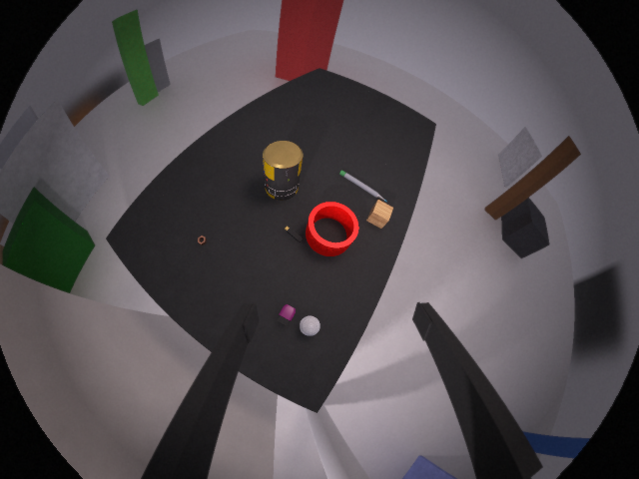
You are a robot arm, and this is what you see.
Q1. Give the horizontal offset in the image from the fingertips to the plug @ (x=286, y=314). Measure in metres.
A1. Left: 0.071 metres

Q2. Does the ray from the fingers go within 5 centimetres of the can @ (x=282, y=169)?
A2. Nope

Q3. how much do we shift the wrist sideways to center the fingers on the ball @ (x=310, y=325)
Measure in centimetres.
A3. Left: 2.9 centimetres

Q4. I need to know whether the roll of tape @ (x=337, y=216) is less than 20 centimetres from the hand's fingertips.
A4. Nope

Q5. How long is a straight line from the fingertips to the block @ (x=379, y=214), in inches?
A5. 13.2 inches

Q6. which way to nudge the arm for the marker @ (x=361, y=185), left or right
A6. Right

